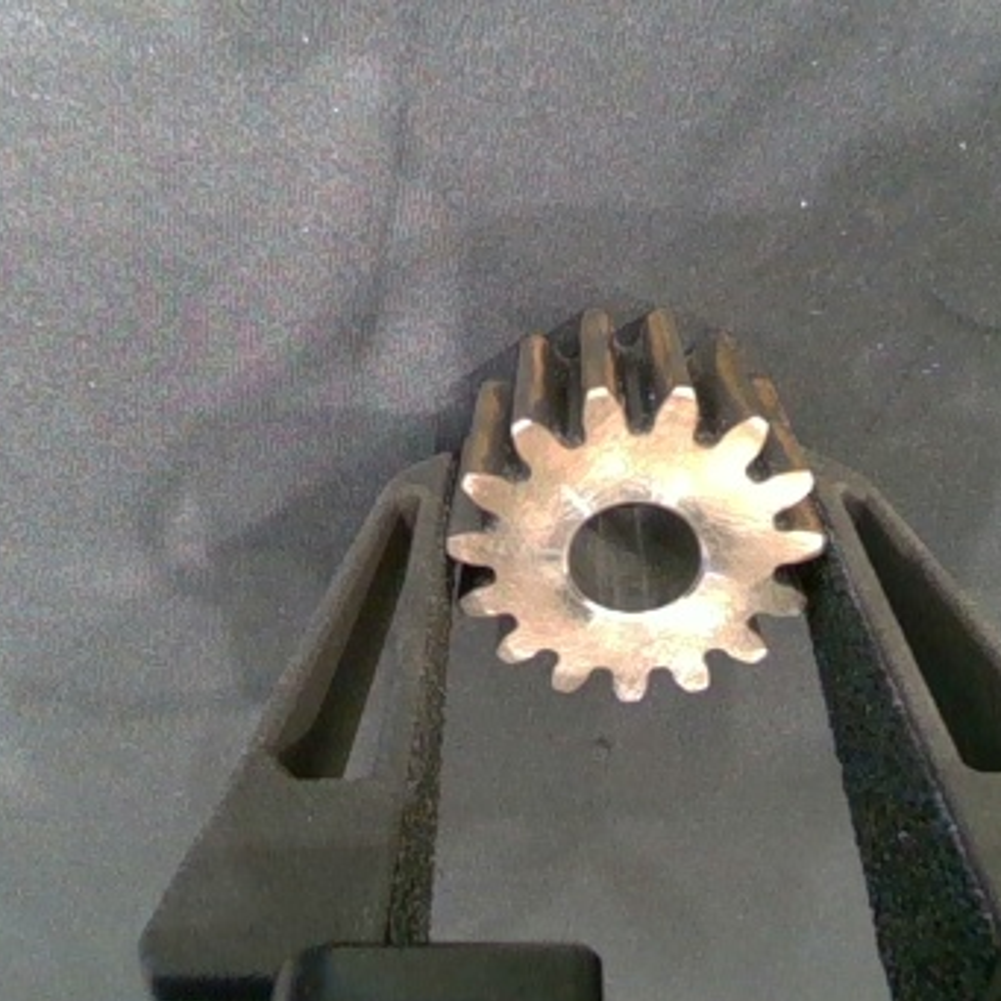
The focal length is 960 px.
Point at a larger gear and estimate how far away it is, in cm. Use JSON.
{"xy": [614, 441], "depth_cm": 9.7}
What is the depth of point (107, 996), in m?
0.200
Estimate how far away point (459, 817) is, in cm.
16.8
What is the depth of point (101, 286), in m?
0.119
